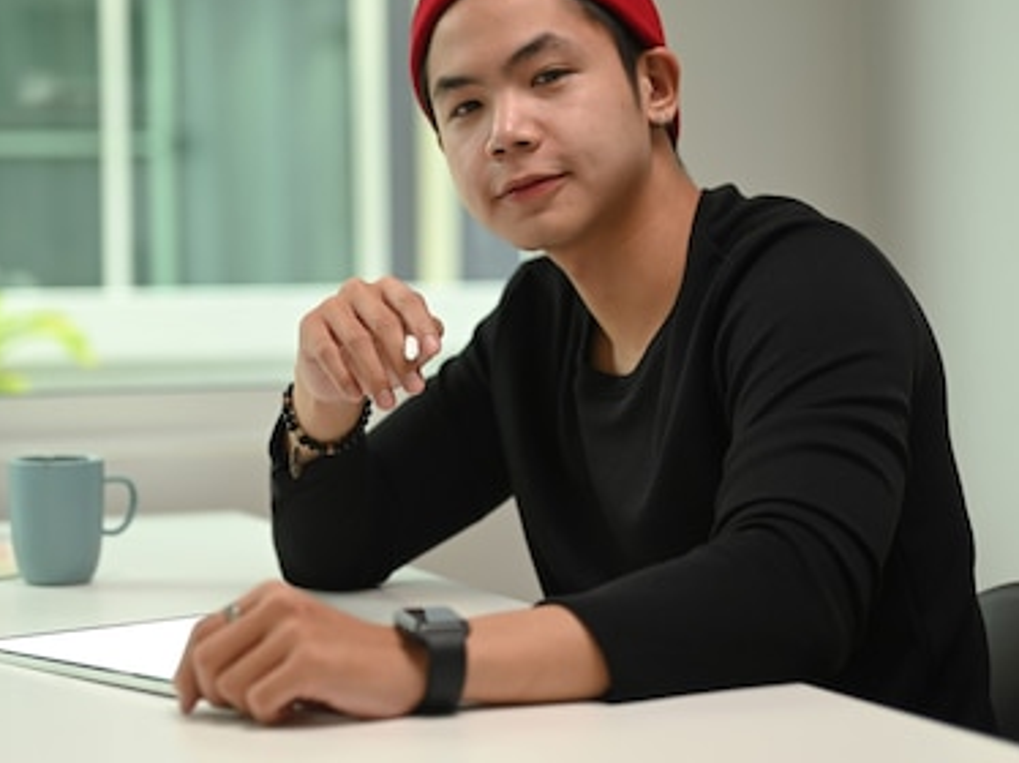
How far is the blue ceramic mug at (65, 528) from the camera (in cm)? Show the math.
Endpoints: (73, 454), (73, 585)
True span ≈ 12.4 cm
Apparent span = 585 - 454 = 131 px
Focal length ≈ 2050 px
Distance = focal length · true span / apparent span = 2050 · 12.4 / 131 = 194.0 cm
